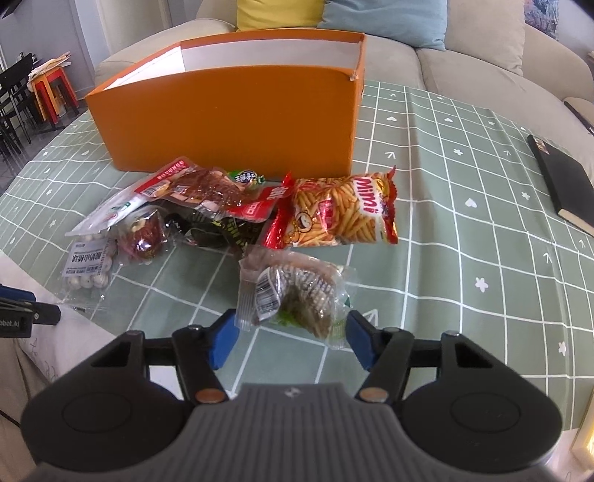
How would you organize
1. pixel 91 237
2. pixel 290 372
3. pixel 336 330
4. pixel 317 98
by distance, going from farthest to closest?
pixel 91 237
pixel 317 98
pixel 290 372
pixel 336 330

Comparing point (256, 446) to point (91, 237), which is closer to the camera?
point (256, 446)

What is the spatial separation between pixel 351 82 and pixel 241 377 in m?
0.21

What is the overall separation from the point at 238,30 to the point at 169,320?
1197 millimetres

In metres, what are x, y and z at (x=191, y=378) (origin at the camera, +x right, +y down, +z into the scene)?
(-0.026, 0.033, 0.062)

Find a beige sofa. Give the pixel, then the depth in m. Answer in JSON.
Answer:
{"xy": [464, 63], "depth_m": 0.556}

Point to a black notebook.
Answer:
(561,182)

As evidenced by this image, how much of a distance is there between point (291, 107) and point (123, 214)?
158mm

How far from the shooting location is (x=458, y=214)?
0.23m

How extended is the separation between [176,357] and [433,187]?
268mm

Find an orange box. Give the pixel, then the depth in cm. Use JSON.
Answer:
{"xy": [238, 111], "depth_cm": 20.7}

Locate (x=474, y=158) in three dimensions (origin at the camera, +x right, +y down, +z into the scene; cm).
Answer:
(23.5, -11.9, 29.1)

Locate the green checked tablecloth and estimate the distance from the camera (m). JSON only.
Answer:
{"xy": [446, 223], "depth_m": 0.224}

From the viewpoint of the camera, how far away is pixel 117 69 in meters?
0.62

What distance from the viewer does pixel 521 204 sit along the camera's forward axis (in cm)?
24.1

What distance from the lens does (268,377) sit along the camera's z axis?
0.16 metres

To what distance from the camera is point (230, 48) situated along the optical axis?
33.4 cm

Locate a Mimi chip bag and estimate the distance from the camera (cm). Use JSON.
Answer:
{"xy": [342, 211], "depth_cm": 19.0}

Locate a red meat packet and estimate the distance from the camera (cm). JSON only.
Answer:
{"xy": [201, 185], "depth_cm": 21.3}

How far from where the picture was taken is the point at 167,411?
0.158 feet

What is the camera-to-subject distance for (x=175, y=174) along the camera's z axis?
0.24 metres

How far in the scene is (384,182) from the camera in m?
0.21

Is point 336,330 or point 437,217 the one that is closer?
point 336,330
